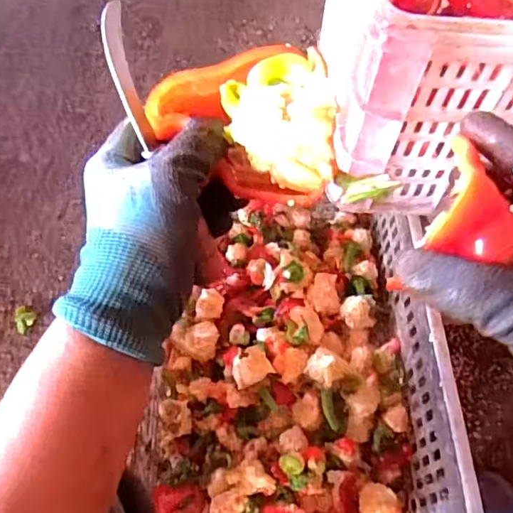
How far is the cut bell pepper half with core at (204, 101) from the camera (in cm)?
33.8
